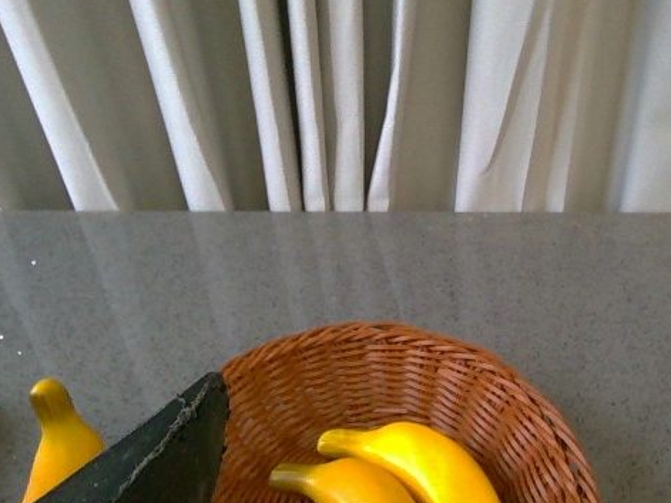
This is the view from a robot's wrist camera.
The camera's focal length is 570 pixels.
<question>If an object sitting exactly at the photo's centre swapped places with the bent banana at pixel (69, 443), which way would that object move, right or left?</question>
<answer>Left</answer>
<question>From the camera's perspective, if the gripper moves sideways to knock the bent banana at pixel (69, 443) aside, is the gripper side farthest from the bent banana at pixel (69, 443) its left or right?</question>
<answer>Right</answer>
